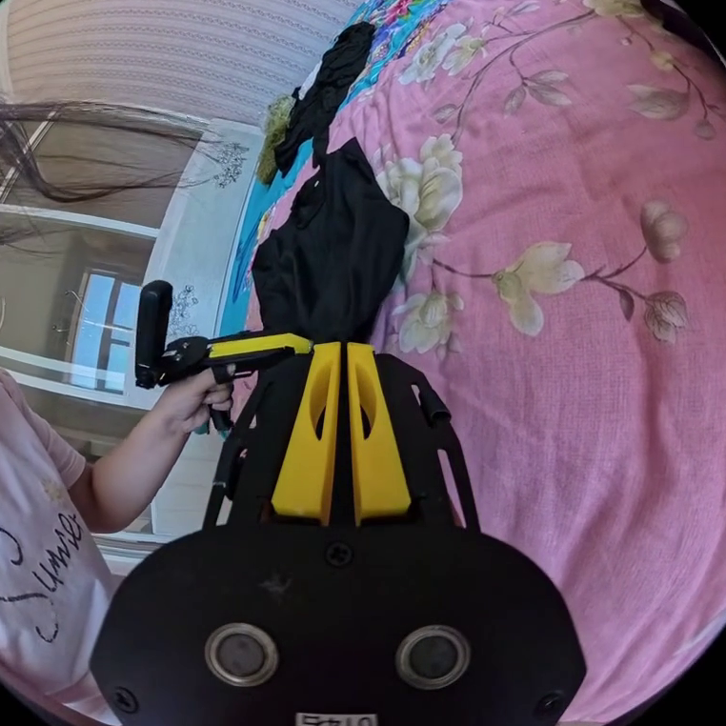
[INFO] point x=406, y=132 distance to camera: 27.6 centimeters
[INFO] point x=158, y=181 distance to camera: 122.8 centimeters
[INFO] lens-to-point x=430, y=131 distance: 24.4 centimeters
